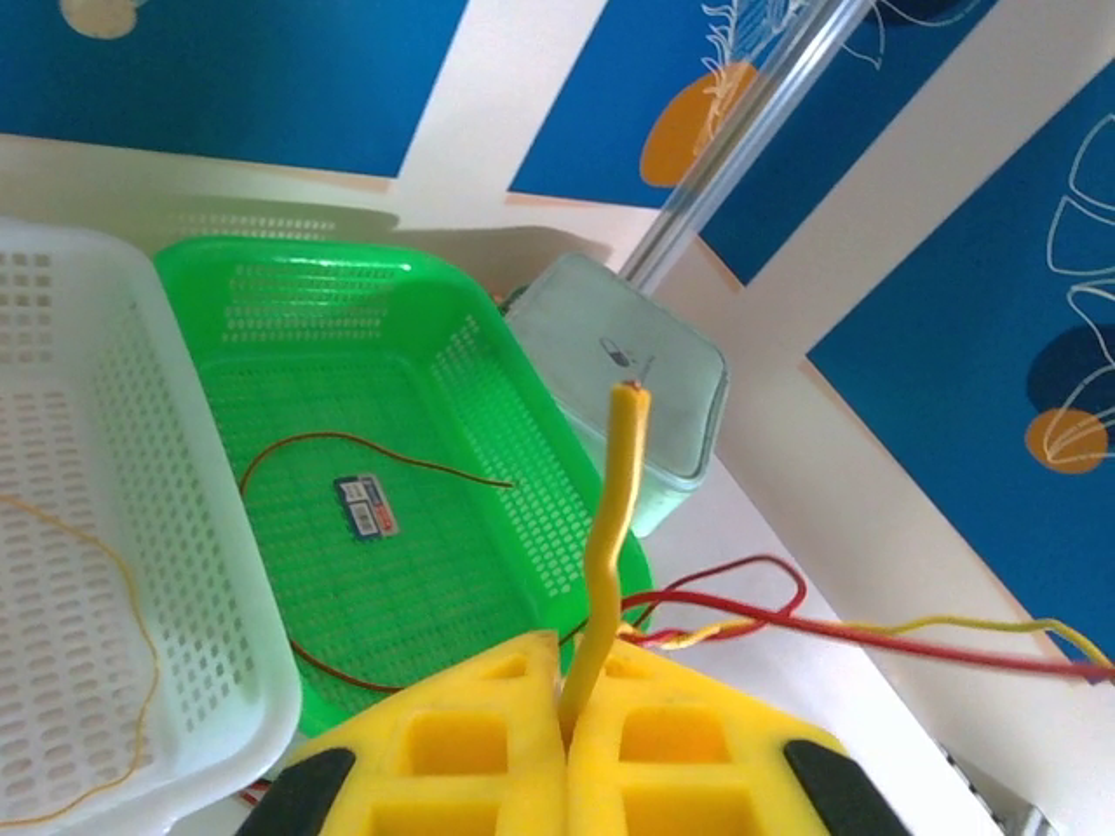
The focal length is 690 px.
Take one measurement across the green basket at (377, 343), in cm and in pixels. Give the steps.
Real span ~ 22.7 cm
Edges: (251, 481), (539, 378)
Span in the image = sqrt((539 - 251)**2 + (481 - 378)**2) = 306 px
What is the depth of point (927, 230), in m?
0.68
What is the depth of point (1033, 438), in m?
0.64
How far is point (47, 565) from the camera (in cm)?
38.2
